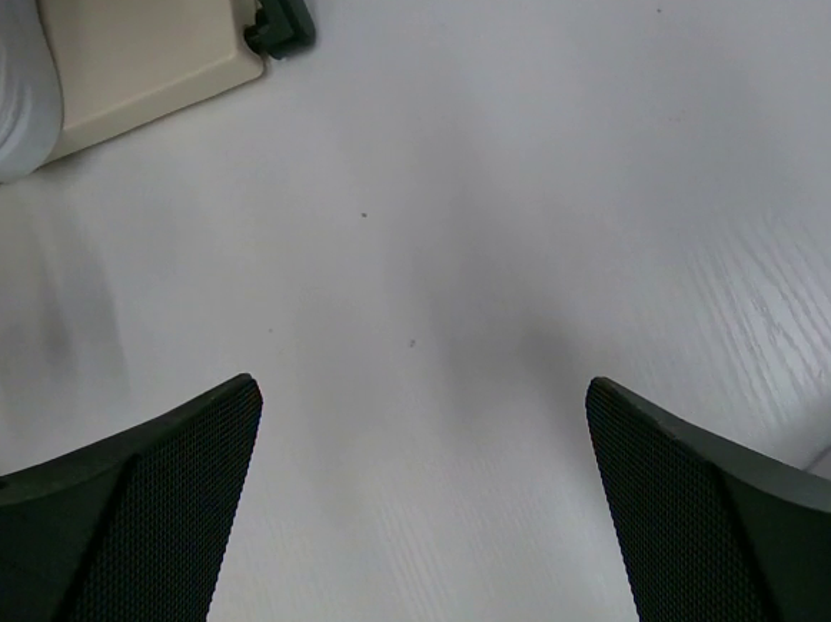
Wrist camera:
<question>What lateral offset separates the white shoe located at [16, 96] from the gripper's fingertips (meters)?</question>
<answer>0.230m left, roughly.</answer>
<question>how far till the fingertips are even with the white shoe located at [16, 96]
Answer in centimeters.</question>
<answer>I'd say 21.3cm.</answer>
